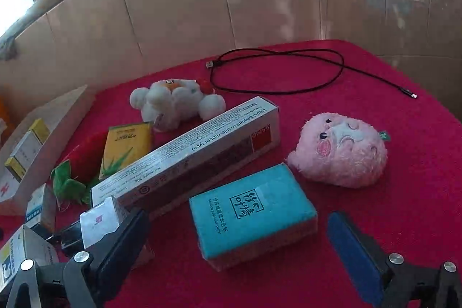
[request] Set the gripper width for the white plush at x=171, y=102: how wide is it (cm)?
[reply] ~5.0 cm
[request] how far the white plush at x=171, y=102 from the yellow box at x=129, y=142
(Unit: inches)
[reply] ~2.4 in
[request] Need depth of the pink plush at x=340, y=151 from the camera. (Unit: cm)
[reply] ~14.2 cm
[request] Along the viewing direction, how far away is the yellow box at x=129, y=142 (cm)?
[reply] ~20.1 cm
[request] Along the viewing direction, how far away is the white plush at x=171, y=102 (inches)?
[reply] ~8.8 in
